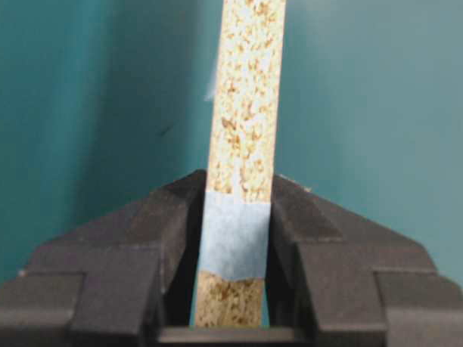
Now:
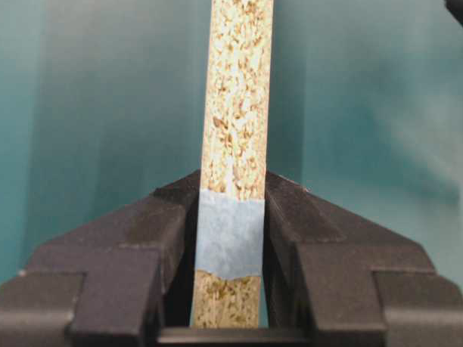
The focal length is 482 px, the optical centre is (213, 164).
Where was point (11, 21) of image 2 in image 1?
out of view
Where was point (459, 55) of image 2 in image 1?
out of view
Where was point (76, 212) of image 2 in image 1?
out of view
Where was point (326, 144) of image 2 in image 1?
out of view
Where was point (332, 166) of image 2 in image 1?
out of view
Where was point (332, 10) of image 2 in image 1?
out of view
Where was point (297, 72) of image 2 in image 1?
out of view
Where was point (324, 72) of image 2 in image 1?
out of view
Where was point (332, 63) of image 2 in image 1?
out of view
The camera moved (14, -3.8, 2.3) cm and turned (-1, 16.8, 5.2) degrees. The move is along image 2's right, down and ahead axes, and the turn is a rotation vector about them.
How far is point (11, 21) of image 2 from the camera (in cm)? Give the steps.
Match in image 1: out of view, so can't triangulate
Estimated depth: about 14.9 cm
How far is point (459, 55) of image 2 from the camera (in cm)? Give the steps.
Match in image 1: out of view, so can't triangulate
Estimated depth: about 16.4 cm
